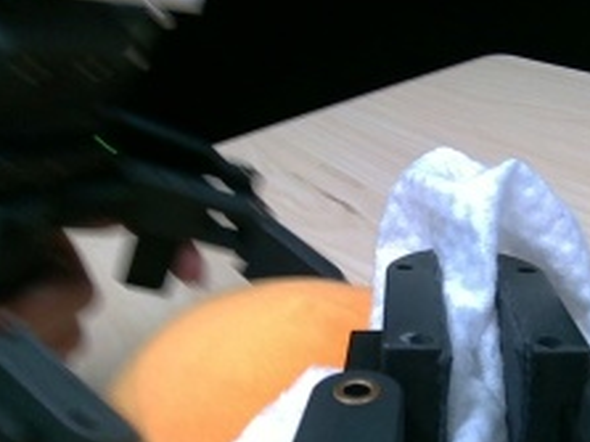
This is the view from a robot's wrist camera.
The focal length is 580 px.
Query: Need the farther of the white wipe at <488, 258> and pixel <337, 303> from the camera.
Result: pixel <337, 303>
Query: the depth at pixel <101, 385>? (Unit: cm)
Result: 29.6
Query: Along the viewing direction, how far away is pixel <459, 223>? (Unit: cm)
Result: 9.8
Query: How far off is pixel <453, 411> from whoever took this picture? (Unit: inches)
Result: 3.1
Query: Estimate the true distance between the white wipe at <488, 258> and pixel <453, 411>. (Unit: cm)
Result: 2.5
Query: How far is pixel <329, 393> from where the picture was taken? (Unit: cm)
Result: 6.9
